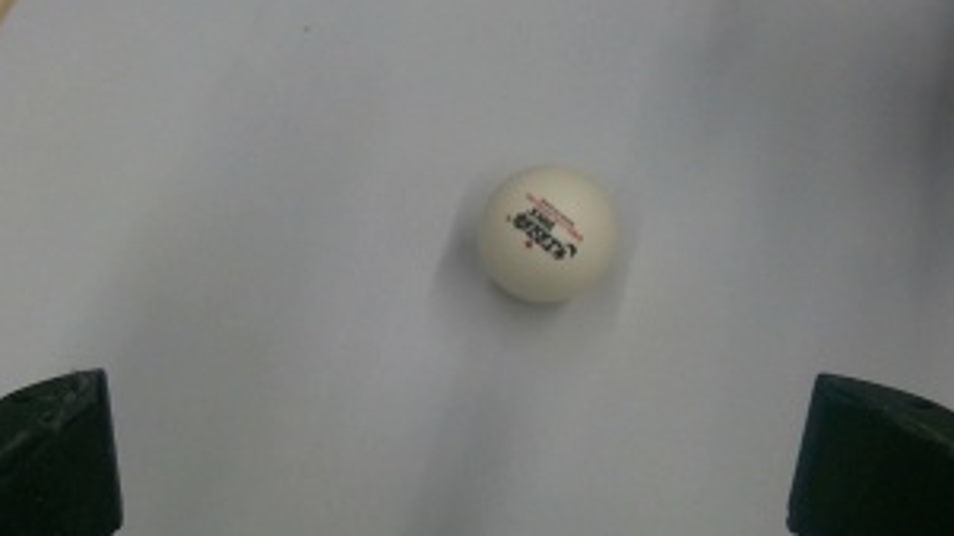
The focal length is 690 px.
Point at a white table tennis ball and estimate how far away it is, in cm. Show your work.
Position in the image: (549, 223)
Endpoints: (480, 234), (616, 234)
Apparent size = 616 - 480 = 136 px
Actual size ~ 3.8 cm
Distance = focal length * actual size / apparent size = 690 * 3.8 / 136 = 19.3 cm
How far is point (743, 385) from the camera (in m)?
0.209
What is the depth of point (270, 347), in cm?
22.7
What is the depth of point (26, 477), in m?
0.069
